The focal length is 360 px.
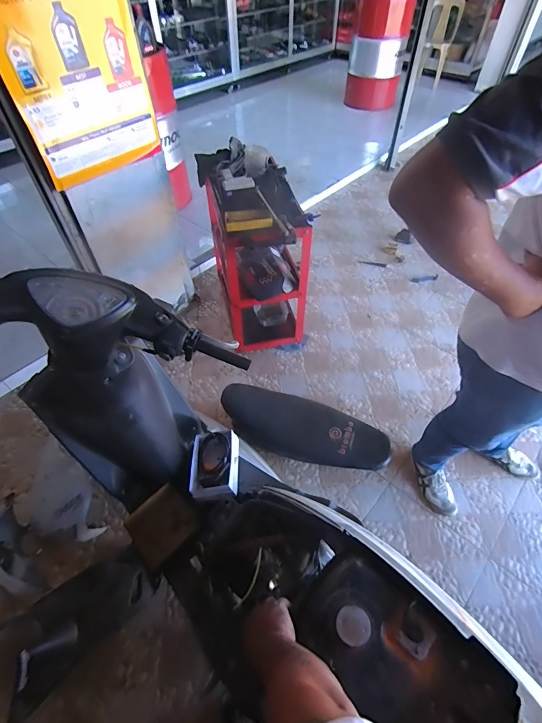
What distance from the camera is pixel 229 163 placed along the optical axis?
1.635m

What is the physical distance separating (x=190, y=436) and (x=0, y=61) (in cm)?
124.9

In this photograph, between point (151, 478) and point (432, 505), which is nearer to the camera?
point (151, 478)

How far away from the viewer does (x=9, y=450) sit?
161.5cm

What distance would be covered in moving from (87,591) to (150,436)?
59.8 centimetres

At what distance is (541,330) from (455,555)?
3.558 ft

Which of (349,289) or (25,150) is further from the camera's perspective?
(349,289)

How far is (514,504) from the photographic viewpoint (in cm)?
150.2

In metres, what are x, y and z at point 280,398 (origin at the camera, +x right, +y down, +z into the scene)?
(0.041, 0.157, 1.543)

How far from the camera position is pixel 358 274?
241.0 cm

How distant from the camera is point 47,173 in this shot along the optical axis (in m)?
1.259

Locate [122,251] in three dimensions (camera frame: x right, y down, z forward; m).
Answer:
(-0.675, -0.503, 1.661)

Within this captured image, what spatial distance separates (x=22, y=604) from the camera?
1219 mm

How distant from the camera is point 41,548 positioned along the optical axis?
1333mm

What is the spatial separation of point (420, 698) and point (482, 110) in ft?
2.696

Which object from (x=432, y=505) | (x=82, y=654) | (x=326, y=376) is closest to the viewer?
(x=82, y=654)

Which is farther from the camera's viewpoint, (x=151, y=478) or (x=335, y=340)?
(x=335, y=340)

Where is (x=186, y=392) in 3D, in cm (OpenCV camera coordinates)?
(-43.0, 15.8, 186.5)

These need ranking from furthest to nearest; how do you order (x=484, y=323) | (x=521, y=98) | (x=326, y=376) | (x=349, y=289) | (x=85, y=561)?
(x=349, y=289) > (x=326, y=376) > (x=85, y=561) > (x=484, y=323) > (x=521, y=98)

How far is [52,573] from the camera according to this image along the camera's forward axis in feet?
4.214

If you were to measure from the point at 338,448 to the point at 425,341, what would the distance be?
3.073ft

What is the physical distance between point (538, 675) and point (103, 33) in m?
2.485

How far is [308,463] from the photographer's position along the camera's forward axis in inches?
61.64
